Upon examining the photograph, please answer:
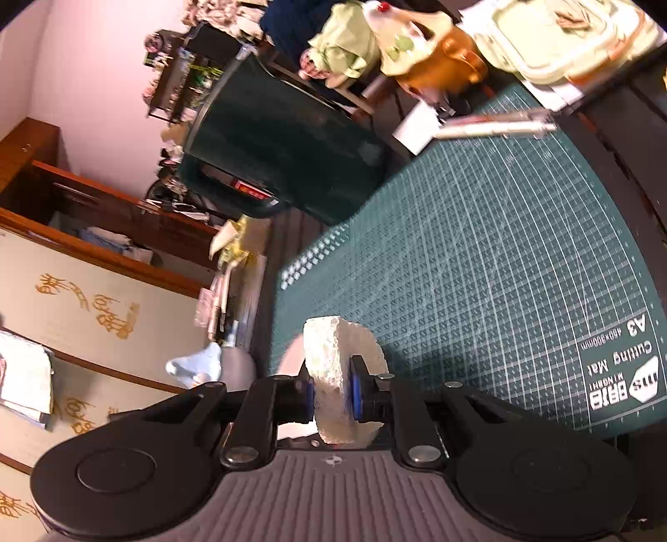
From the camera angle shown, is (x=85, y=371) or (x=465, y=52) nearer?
(x=465, y=52)

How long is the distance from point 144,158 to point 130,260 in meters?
0.942

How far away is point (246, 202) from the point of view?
17.52 inches

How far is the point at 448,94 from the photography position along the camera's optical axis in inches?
10.42

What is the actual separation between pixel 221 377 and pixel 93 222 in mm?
2922

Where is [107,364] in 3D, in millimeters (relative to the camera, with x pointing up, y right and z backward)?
(-420, -1311, -1399)

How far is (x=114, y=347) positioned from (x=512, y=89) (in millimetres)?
2007

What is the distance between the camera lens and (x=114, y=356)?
4.762 feet

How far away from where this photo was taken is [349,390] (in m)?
0.114

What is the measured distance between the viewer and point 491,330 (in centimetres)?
19.3

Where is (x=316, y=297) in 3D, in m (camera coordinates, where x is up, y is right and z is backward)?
(-0.007, -0.025, -0.406)

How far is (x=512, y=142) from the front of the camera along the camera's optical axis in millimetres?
211

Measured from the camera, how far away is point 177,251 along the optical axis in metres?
2.709

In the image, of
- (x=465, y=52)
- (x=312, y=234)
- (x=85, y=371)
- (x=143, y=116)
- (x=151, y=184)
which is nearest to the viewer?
(x=465, y=52)

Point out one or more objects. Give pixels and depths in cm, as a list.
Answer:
- pale sponge (342, 375): 11.4 cm

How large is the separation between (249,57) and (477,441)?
384 mm

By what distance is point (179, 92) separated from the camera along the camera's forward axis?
5.330 feet

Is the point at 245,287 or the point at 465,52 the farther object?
the point at 245,287
